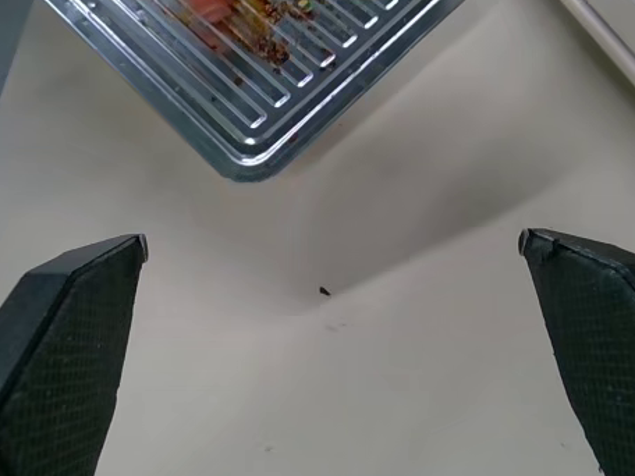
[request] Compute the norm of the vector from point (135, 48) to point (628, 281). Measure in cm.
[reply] 19.7 centimeters
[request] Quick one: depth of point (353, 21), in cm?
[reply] 21.7 centimeters
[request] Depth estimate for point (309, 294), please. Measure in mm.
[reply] 199 millimeters
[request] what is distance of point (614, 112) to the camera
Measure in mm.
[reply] 240 millimeters
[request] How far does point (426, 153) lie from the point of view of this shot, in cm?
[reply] 23.6 centimeters
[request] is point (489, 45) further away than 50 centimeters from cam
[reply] no
